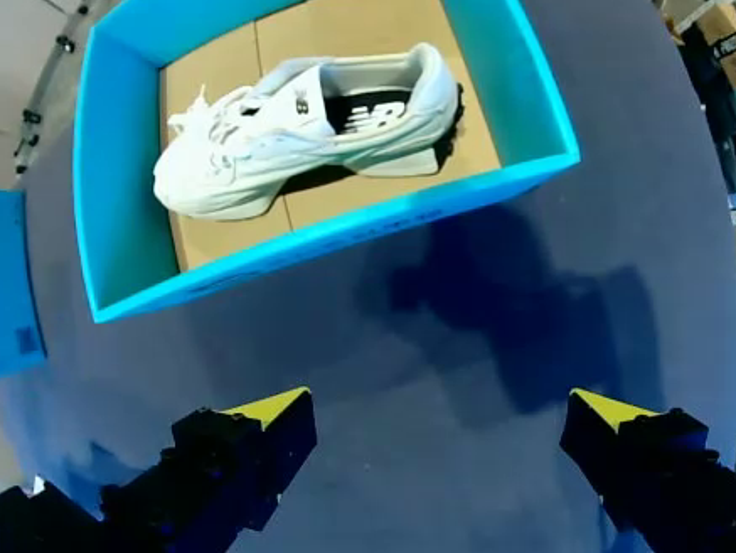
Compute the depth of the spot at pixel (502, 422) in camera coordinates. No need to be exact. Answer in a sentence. I'd estimate 13 inches.
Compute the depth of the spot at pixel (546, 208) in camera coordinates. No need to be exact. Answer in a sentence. I'd estimate 12 inches.
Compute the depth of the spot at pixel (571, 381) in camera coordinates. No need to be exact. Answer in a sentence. I'd estimate 13 inches.
